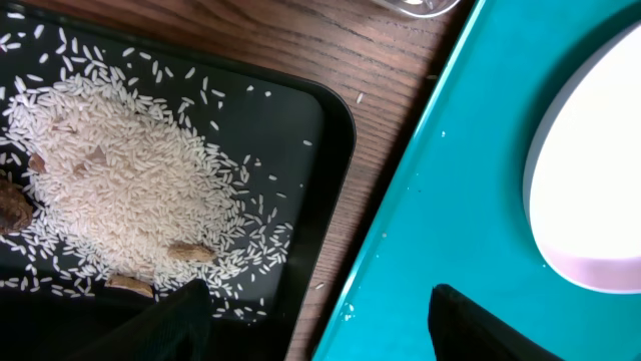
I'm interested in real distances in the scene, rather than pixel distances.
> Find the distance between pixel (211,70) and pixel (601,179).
245 millimeters
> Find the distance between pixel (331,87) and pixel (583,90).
143 millimeters
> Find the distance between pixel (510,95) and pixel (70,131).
239 millimeters
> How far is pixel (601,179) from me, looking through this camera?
206 millimeters
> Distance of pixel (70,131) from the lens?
167 millimeters
